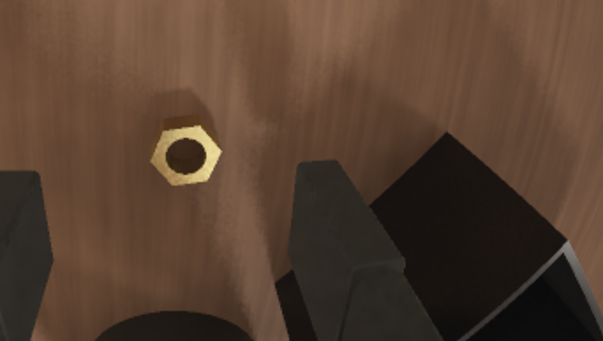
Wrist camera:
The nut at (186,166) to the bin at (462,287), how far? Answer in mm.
78 millimetres.
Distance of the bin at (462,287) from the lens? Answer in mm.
117 millimetres.
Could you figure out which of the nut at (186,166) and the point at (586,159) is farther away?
The point at (586,159).
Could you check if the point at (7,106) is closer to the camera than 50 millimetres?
Nope.
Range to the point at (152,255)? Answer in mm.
149 millimetres.
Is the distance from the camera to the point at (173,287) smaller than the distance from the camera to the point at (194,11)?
Nope.
